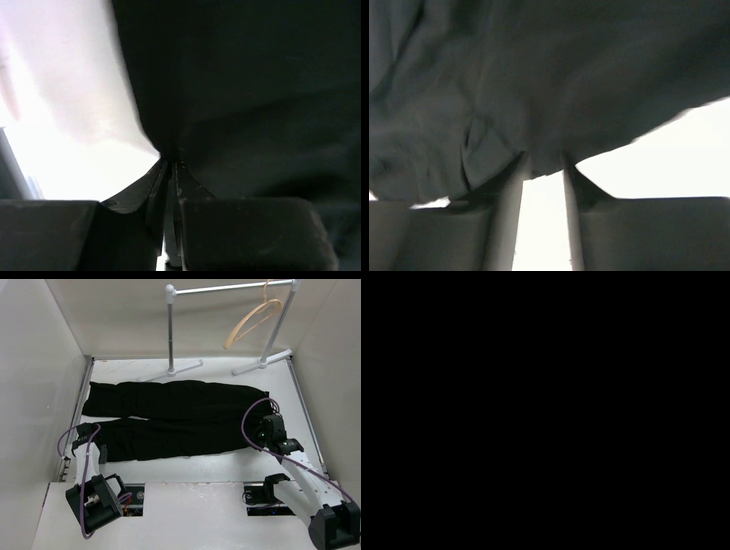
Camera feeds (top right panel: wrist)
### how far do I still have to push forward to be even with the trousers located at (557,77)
~0.06 m.

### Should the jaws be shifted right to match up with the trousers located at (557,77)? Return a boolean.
True

